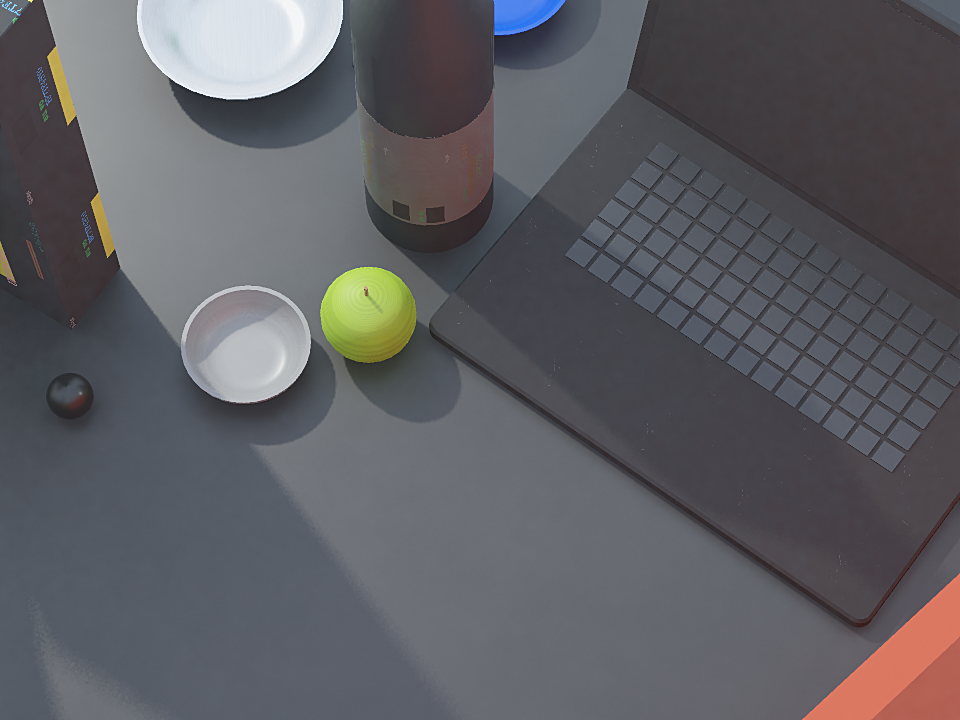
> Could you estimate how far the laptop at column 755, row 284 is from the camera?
166 cm
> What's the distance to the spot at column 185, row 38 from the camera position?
175 cm
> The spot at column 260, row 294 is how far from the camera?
165 cm
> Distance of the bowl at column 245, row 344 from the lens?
165 cm
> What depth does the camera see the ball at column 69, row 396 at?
161 cm
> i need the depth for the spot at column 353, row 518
160 cm
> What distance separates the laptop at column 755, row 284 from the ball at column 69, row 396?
46 cm
